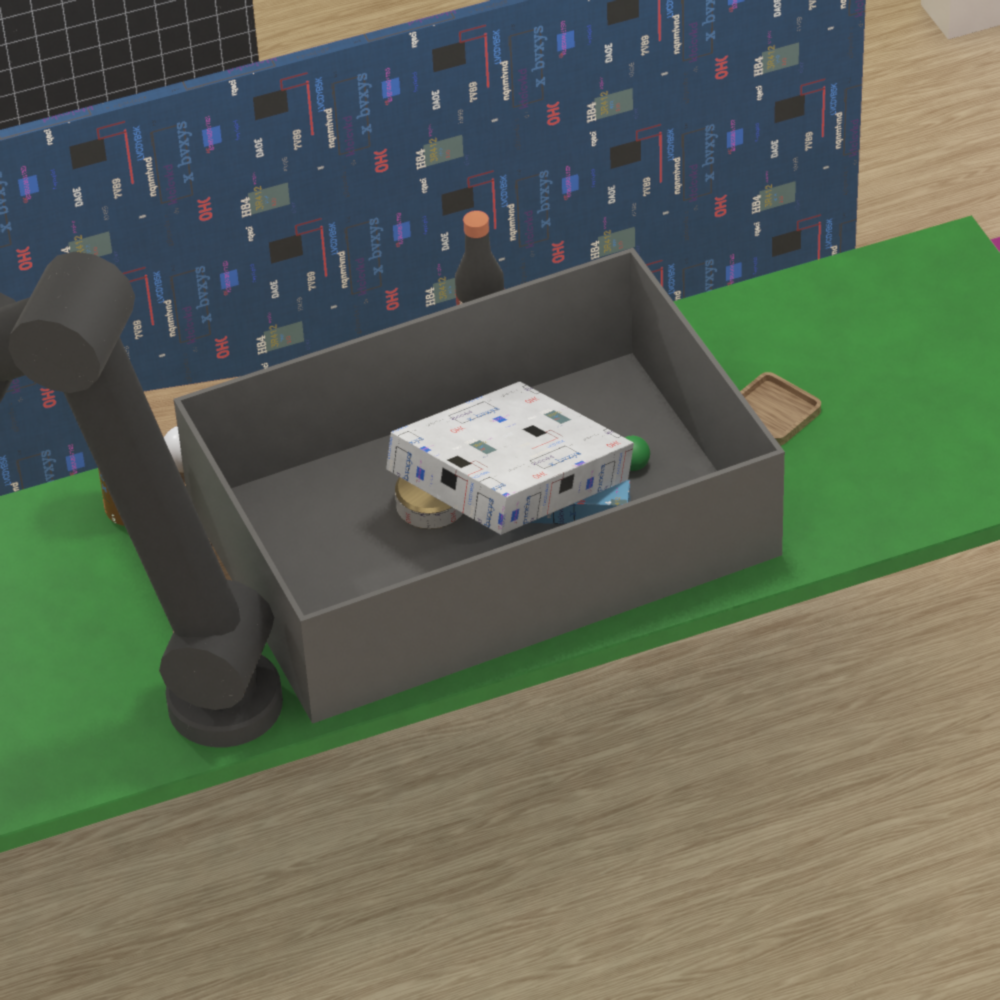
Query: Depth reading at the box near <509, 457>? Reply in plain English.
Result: Maybe 4.21 m.
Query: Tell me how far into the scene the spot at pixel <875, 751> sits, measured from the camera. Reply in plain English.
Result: Approximately 5.24 m.
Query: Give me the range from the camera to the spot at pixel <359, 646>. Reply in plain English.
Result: Roughly 4.05 m from the viewpoint.
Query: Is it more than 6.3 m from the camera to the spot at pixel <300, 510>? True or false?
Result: false
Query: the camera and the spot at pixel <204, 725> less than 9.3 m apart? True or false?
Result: true
